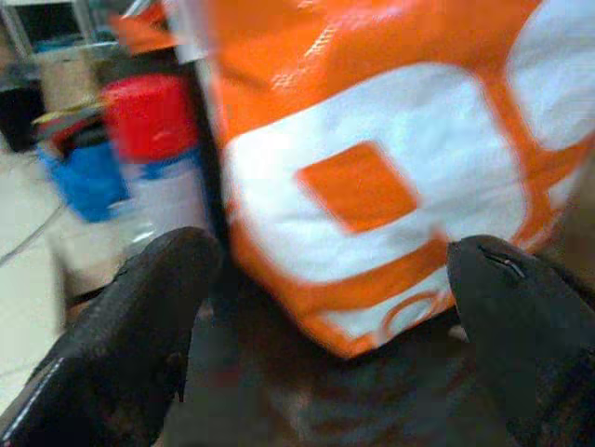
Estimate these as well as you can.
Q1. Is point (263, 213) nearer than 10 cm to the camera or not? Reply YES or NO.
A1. NO

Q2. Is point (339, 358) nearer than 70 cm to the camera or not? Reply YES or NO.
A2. YES

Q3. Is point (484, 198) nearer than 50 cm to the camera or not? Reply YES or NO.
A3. YES

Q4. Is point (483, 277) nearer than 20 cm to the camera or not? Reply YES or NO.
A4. YES

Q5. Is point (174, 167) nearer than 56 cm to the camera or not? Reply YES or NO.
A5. YES

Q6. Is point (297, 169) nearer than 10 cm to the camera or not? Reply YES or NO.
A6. NO

